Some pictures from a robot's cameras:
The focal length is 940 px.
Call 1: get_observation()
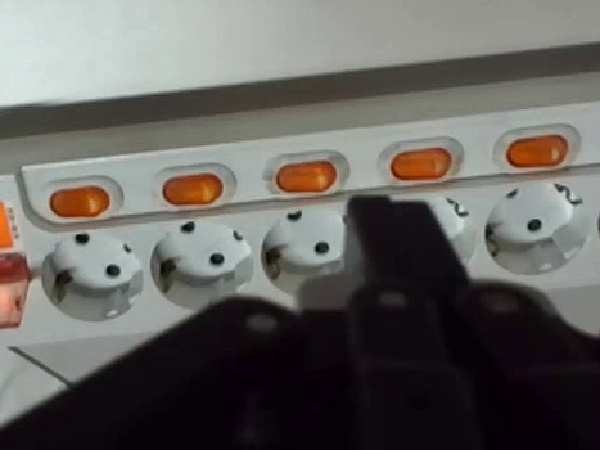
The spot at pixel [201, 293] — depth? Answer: That's 372 mm.
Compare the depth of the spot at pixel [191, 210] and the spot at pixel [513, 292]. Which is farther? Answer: My answer is the spot at pixel [191, 210].
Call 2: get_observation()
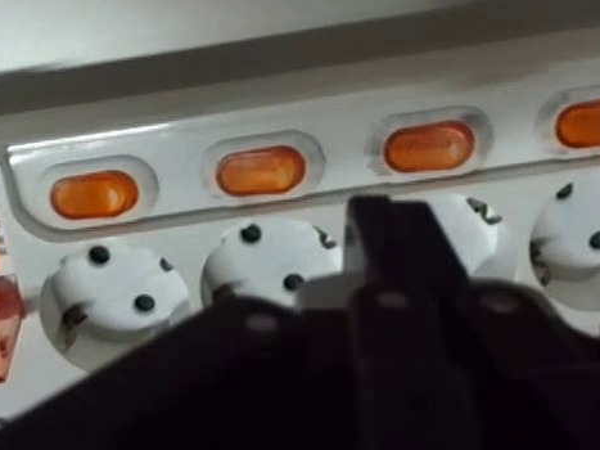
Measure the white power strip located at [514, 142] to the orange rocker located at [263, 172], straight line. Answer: About 62 mm apart.
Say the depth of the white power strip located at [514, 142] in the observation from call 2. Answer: Maybe 236 mm.
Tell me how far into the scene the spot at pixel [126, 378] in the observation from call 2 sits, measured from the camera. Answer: About 108 mm from the camera.
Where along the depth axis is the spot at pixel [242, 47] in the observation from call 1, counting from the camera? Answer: Estimated at 357 mm.
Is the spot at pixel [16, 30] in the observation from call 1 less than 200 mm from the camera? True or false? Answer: False
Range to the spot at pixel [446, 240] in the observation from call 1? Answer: Somewhere near 154 mm.
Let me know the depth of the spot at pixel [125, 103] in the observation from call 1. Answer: 364 mm.
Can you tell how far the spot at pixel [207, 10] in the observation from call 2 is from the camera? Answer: Roughly 253 mm from the viewpoint.
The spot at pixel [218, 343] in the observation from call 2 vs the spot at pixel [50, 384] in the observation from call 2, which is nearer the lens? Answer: The spot at pixel [218, 343] in the observation from call 2 is nearer the lens.
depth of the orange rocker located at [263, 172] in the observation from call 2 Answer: I'd say 234 mm.
